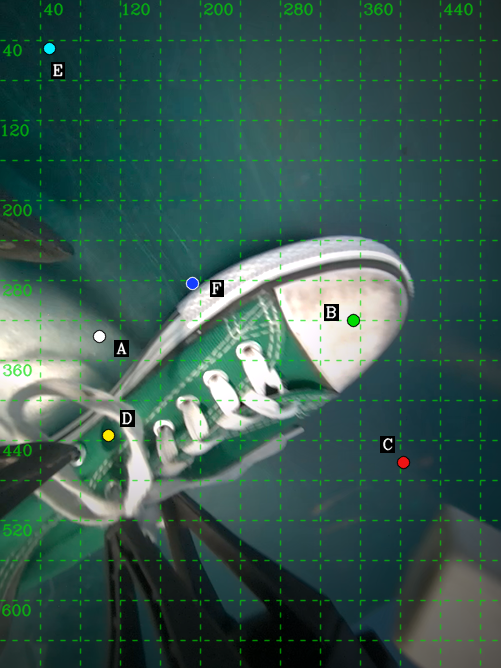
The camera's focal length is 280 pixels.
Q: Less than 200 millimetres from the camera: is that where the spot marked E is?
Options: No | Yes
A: Yes
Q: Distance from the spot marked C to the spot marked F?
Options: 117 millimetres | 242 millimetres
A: 242 millimetres
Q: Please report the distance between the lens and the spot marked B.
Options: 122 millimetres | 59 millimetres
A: 122 millimetres
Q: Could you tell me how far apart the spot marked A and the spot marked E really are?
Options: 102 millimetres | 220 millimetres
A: 102 millimetres
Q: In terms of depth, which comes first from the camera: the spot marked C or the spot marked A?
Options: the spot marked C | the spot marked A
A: the spot marked A
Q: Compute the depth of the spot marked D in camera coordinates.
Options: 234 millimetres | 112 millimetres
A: 112 millimetres
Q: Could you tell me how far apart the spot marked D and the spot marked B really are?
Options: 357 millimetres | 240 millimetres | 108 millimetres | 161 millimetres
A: 108 millimetres
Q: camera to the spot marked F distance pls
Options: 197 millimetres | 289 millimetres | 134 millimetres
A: 134 millimetres
